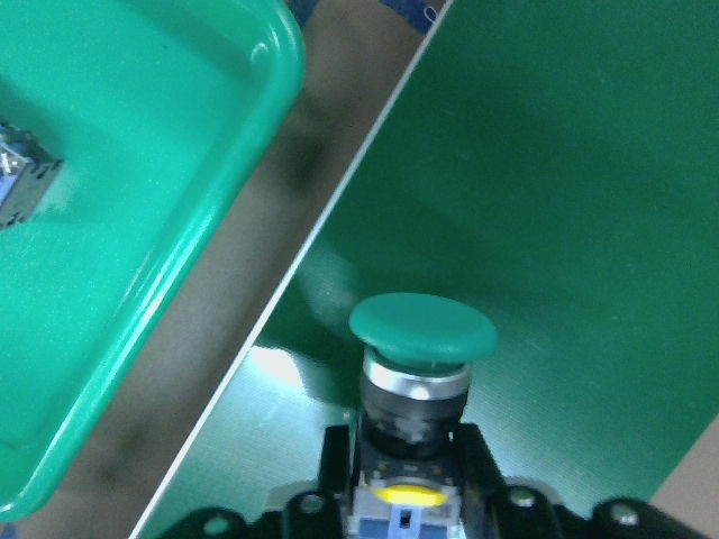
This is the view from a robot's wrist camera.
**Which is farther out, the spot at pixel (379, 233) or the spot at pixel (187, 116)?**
The spot at pixel (187, 116)

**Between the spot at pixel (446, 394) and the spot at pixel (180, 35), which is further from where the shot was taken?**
The spot at pixel (180, 35)

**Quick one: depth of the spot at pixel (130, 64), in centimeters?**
About 20.7 centimetres

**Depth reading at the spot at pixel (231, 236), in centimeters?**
About 22.7 centimetres

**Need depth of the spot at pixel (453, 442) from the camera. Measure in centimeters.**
About 13.9 centimetres

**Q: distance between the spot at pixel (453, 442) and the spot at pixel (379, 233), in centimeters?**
About 6.5 centimetres

